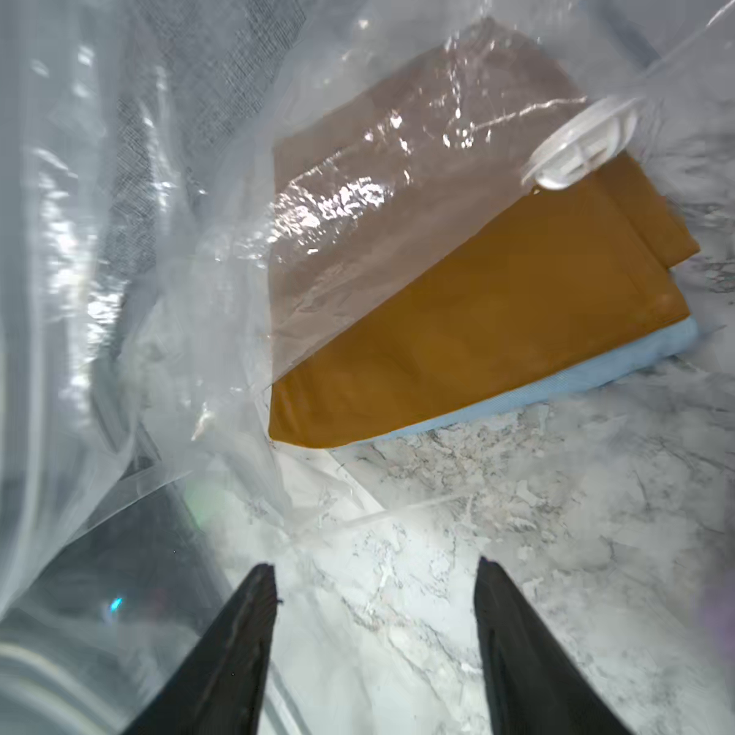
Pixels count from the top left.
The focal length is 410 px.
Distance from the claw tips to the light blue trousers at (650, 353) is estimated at 21.9 cm.
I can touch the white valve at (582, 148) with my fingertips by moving 8.1 cm to the right, 8.4 cm up and 12.1 cm forward.
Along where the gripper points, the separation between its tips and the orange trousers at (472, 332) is 18.5 cm.
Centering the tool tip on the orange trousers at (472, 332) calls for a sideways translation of 6.0 cm to the right.
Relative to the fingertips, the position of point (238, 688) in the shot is lower.
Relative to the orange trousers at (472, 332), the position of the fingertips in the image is lower.
